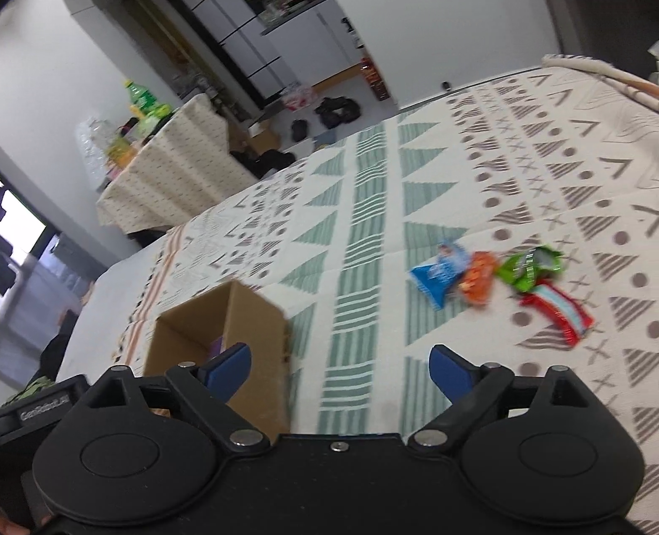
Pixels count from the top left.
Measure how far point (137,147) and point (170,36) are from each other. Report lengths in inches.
103.5 inches.
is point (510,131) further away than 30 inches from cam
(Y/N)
N.
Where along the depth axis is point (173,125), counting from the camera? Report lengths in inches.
32.7 inches.
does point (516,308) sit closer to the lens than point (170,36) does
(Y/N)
Y.
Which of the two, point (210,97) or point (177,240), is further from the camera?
Point (210,97).
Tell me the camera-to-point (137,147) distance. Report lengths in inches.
33.5 inches.
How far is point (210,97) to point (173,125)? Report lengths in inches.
89.7 inches.
